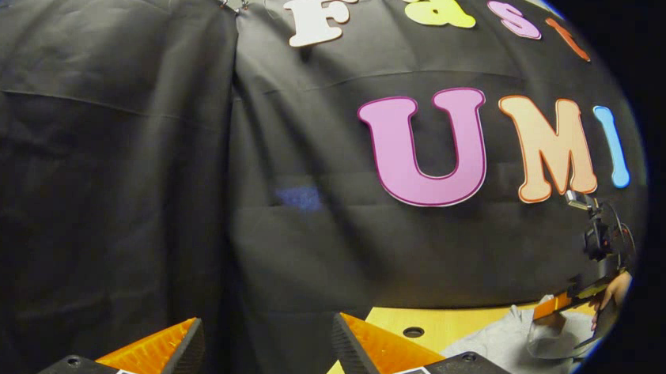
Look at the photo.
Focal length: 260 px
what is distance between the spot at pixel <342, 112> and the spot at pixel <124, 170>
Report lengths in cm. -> 55.0 cm
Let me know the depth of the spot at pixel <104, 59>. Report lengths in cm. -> 26.1 cm
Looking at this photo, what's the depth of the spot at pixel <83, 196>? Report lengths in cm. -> 23.4 cm
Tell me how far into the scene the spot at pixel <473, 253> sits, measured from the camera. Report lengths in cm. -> 56.8 cm
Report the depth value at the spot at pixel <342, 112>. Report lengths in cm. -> 67.0 cm
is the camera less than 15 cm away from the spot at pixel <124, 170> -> no
